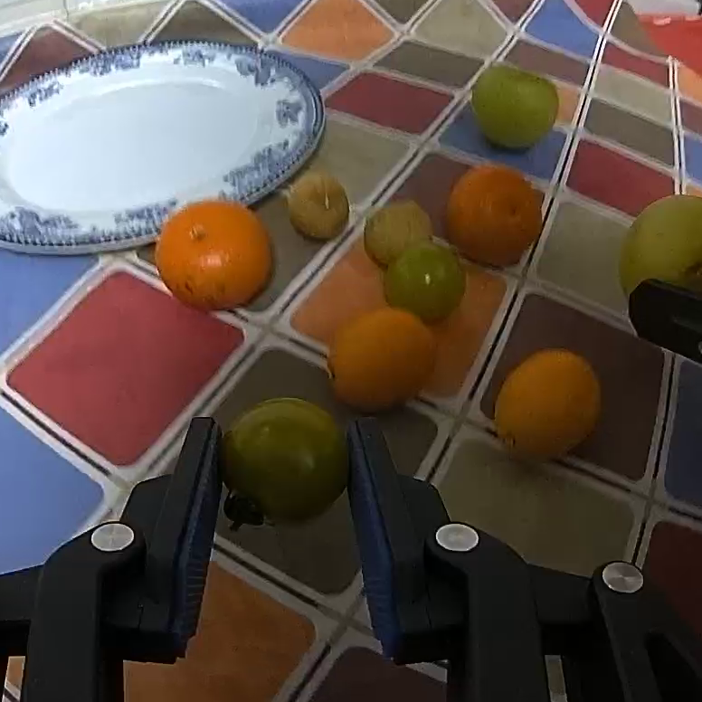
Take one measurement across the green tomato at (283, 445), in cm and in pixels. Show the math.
True span: about 2.6 cm
Edge pixels: (282, 397), (287, 522)
Span in the image = sqrt((287 - 282)^2 + (522 - 397)^2) = 125 px
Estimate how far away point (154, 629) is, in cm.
6.2
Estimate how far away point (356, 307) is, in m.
0.209
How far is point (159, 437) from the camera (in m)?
0.173
